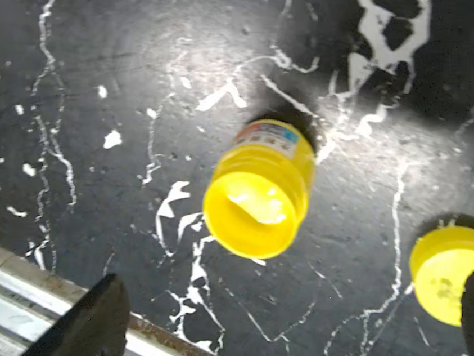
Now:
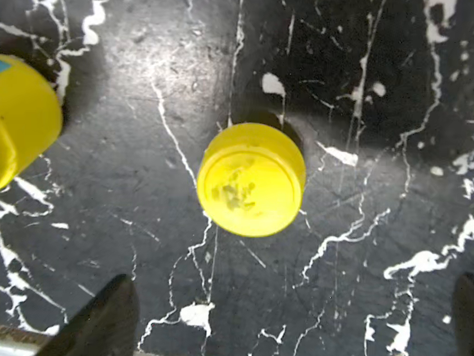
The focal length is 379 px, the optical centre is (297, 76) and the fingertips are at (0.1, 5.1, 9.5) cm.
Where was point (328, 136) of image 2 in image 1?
out of view
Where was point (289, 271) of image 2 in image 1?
[448, 354]
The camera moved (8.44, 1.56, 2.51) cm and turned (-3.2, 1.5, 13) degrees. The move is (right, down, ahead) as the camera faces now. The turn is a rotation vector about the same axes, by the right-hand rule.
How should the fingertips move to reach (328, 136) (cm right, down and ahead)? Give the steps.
In image 1: out of view, so can't triangulate
Depth by eye ≈ 11.8 cm
Right of the camera ≈ 1.0 cm
Down from the camera ≈ 1.7 cm
From the fingertips = (right, down, depth) - fingertips = (1.0, 1.7, 11.8) - (0.1, 5.1, 9.5) = (0.9, -3.4, 2.3) cm
If I closed now, would that point be between the fingertips? no
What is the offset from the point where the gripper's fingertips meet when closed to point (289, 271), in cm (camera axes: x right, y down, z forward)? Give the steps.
In image 1: (448, 354)
Lens distortion: small
With the camera's turn undone = (448, 354) rotated by (3.2, -1.5, -13) degrees = (485, 282)
Shift in x = 485 - 289 = 196 px
Pixels from centre = 485 - 297 = 188 px
Depth = (focal length × move right - pixels from centre × move ahead) / shift = (379 × 8.44 - 188 × 2.51) / 196 = (3198.76 - 471.88) / 196 = 2726.88 / 196 = 13.9 cm
Right of the camera ≈ -0.3 cm
Down from the camera ≈ 6.7 cm
From the fingertips = (right, down, depth) - fingertips = (-0.3, 6.7, 13.9) - (0.1, 5.1, 9.5) = (-0.4, 1.6, 4.4) cm
If I closed now, would that point be between the fingertips? no
